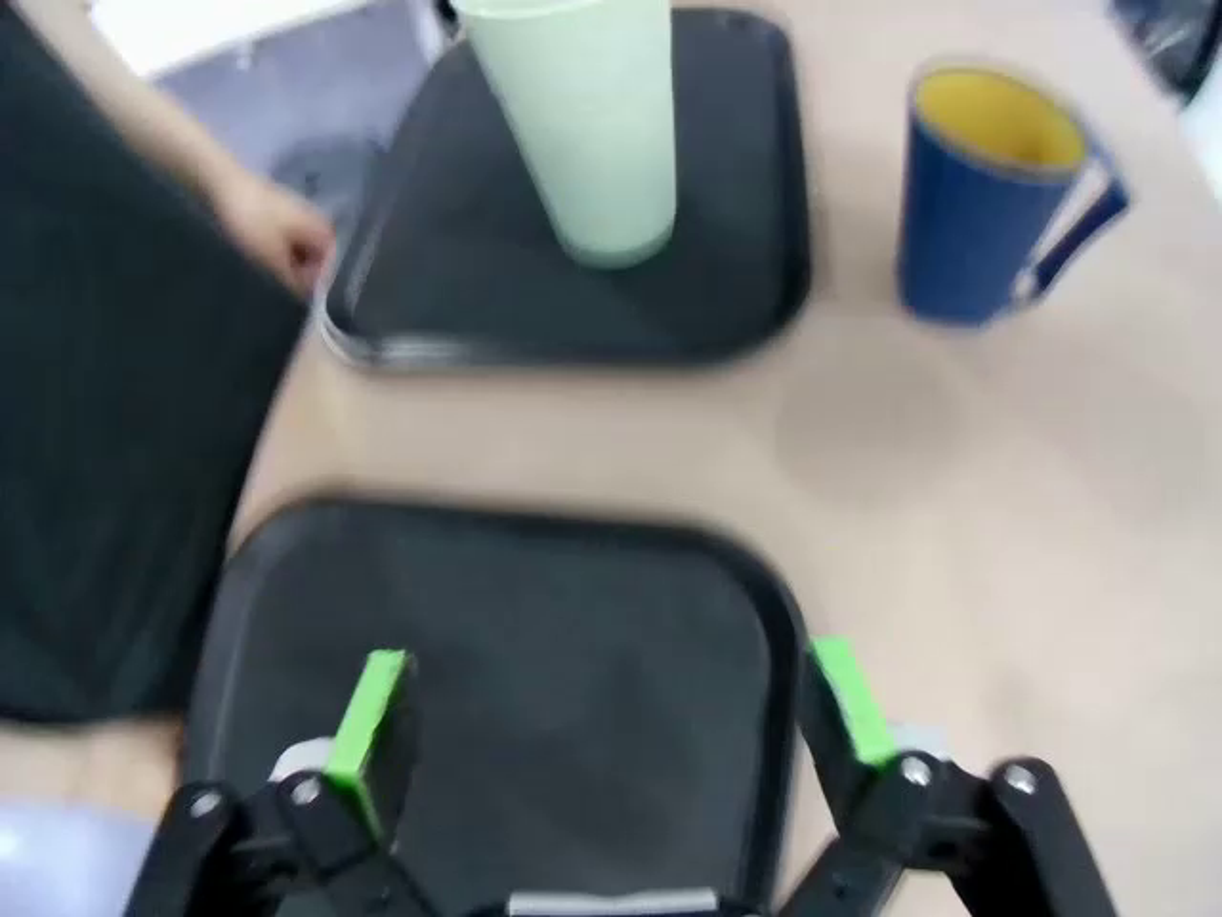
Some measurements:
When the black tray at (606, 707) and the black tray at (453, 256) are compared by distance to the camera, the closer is the black tray at (606, 707).
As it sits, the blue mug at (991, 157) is 115 mm tall.
